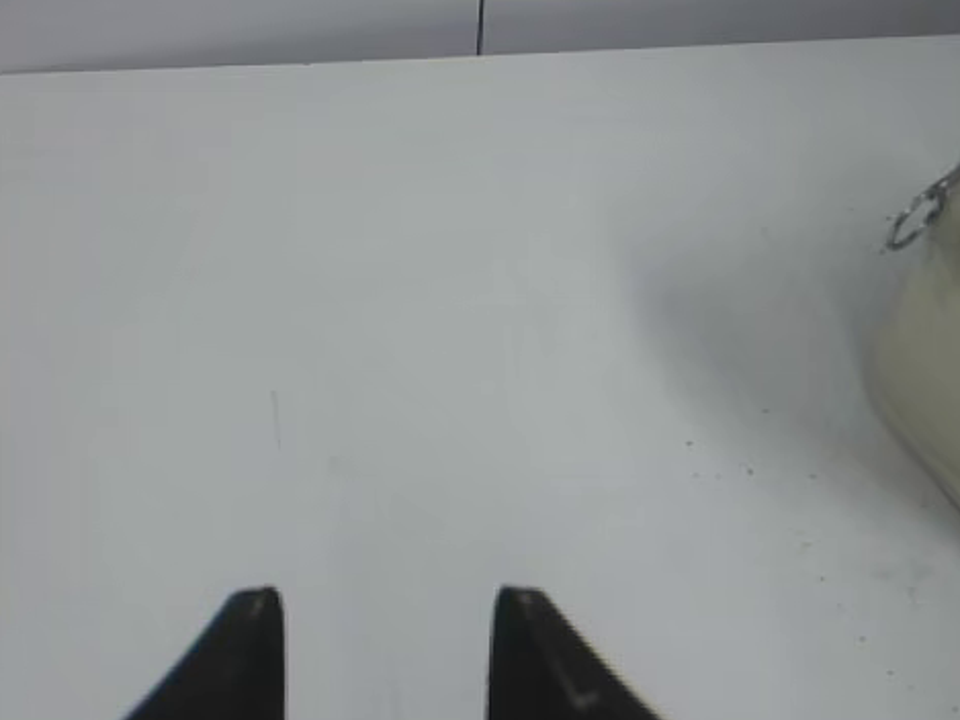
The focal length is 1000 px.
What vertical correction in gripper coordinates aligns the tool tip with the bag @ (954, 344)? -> 5.4 cm down
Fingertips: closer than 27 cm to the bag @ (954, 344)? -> no
